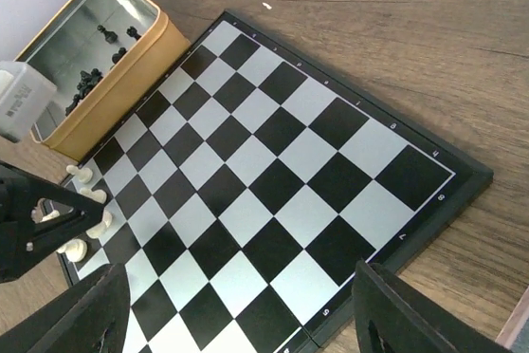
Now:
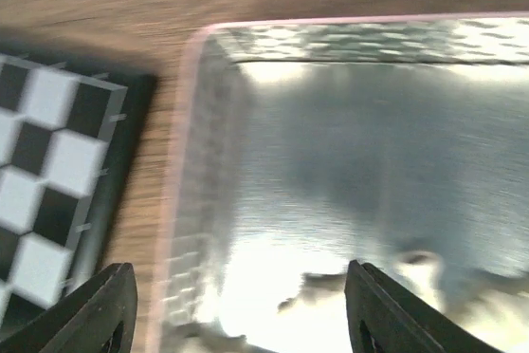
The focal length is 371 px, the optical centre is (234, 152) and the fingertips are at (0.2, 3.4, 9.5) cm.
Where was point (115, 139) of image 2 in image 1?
[422, 212]
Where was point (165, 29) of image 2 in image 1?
[513, 138]
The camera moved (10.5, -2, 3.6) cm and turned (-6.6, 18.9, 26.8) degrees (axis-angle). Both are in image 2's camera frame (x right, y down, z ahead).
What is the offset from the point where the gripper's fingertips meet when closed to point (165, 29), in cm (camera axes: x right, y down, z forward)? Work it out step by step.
Match in image 1: (513, 138)
Lens distortion: small
With the camera's turn undone = (513, 138) rotated by (6.6, -18.9, -26.8) degrees = (324, 18)
Disparity in x = 324 - 165 = 159 px
Pixels from centre = 324 - 234 = 90 px
Depth = (focal length · move right - pixels from centre · move ahead) / disparity = (371 · 10.5 - 90 · 3.6) / 159 = (3895.5 - 324) / 159 = 3571.5 / 159 = 22.5 cm
Right of the camera = (x - centre x) · depth / focal length = (165 - 234) · 22.5 / 371 = -4.2 cm
Down from the camera = (y - centre y) · depth / focal length = (29 - 152) · 22.5 / 371 = -7.5 cm
From the fingertips = (right, down, depth) - fingertips = (-4.2, -7.5, 22.5) - (0.2, 3.4, 9.5) = (-4.4, -10.9, 13.0) cm
Between the fingers? no
